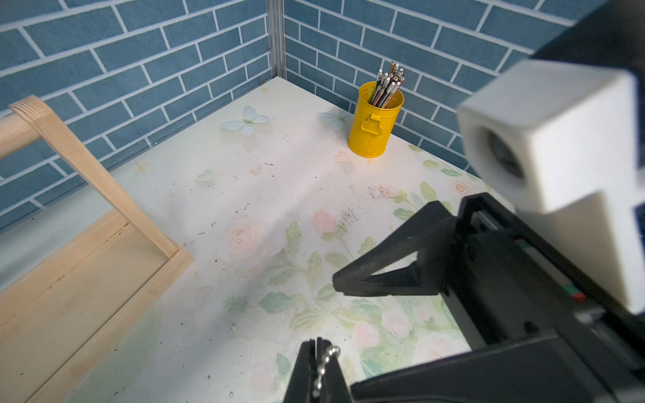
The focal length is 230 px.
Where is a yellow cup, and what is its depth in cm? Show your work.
Location: (373, 125)
Edges: (354, 113), (392, 128)
Span in the image = sqrt((392 - 354)^2 + (128 - 113)^2) = 41 px
Physical span ≈ 8.5 cm
Distance from the camera = focal length * physical span / span in the image = 230 * 8.5 / 41 = 47.7 cm
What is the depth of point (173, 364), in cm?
29.4
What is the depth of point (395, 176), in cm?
49.8
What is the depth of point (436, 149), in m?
0.56
